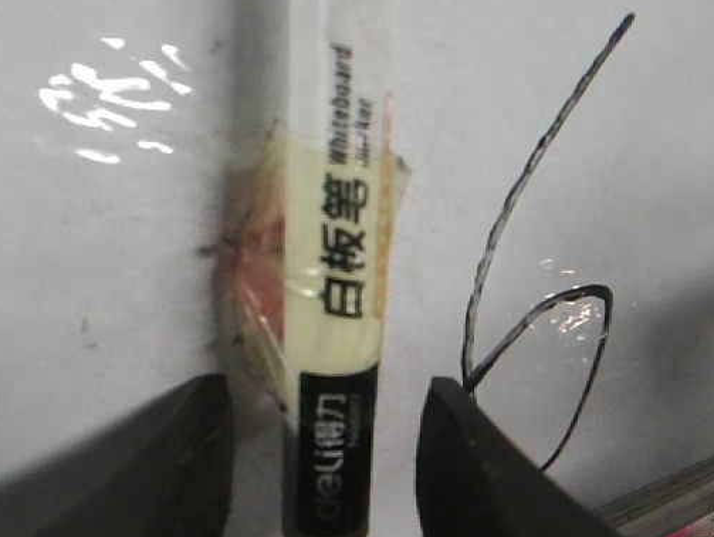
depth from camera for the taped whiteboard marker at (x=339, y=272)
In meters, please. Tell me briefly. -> The taped whiteboard marker at (x=339, y=272) sits about 0.101 m away.
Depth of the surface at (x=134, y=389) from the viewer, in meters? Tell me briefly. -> The camera is 0.114 m from the surface at (x=134, y=389).
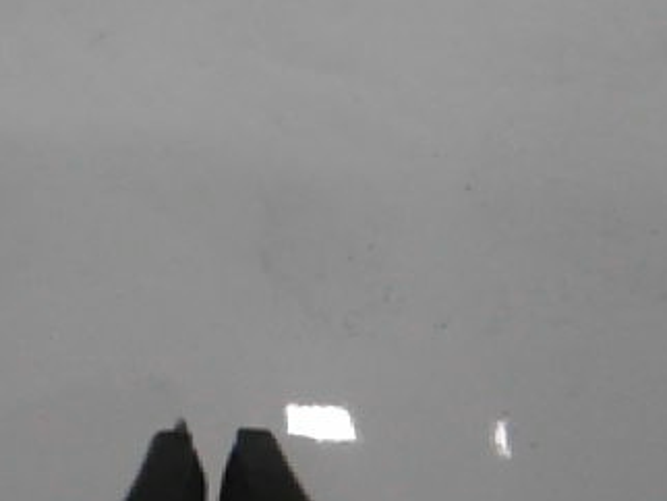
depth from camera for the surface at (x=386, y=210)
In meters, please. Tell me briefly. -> The surface at (x=386, y=210) sits about 0.166 m away.
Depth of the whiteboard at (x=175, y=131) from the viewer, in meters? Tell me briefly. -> The camera is 0.164 m from the whiteboard at (x=175, y=131).
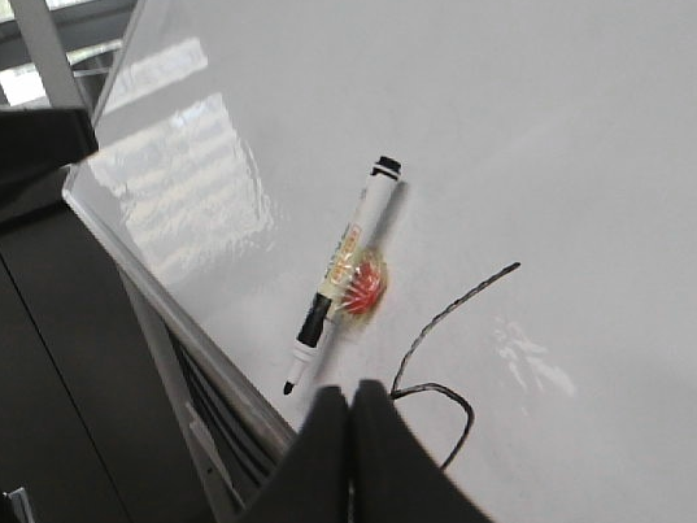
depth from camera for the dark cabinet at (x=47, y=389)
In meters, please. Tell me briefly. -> The dark cabinet at (x=47, y=389) sits about 1.028 m away.
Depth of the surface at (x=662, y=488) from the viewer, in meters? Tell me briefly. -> The camera is 0.215 m from the surface at (x=662, y=488).
